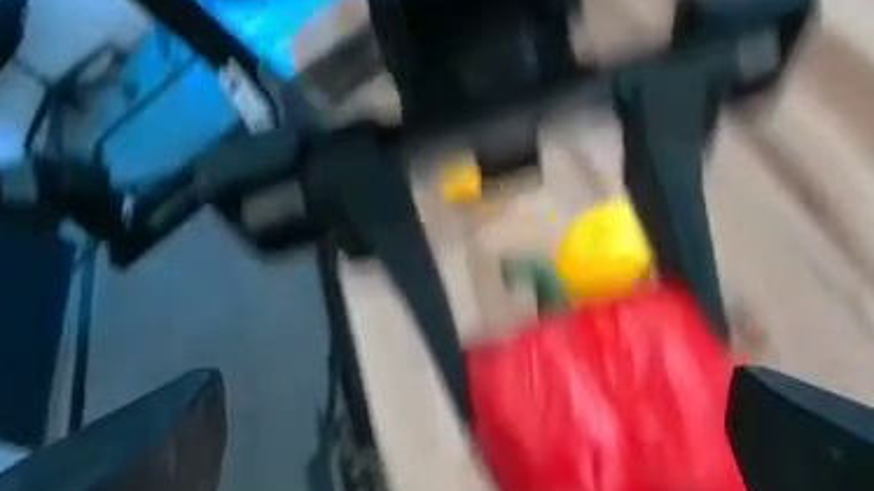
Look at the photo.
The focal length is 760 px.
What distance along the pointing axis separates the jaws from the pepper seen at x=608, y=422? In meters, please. 0.060 m
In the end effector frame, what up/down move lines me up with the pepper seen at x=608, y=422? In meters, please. 0.040 m down
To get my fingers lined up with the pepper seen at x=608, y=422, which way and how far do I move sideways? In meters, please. 0.034 m to the right
